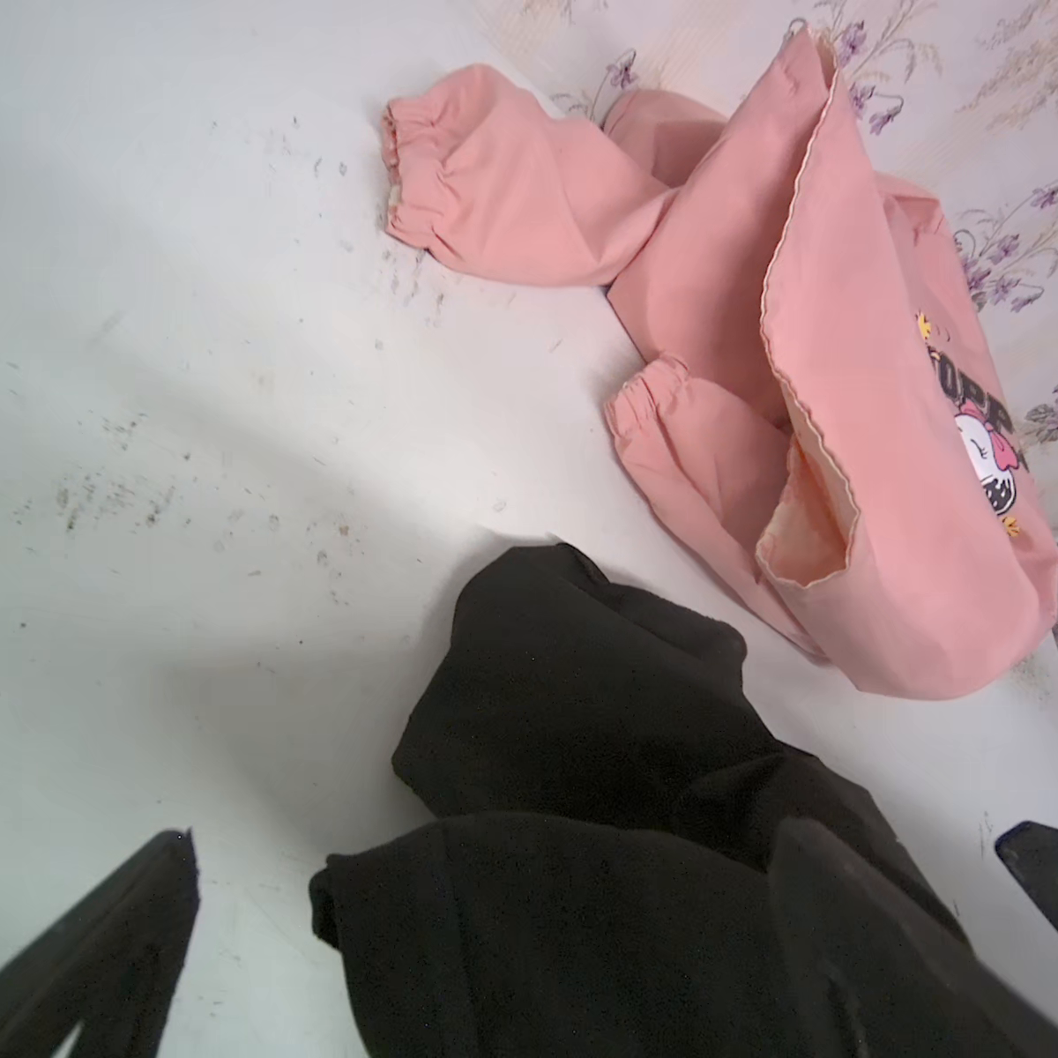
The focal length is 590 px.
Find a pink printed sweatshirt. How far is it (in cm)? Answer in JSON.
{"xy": [810, 420], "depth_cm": 29.4}
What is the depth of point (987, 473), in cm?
40.2
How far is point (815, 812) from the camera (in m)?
0.19
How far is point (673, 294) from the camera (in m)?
0.37
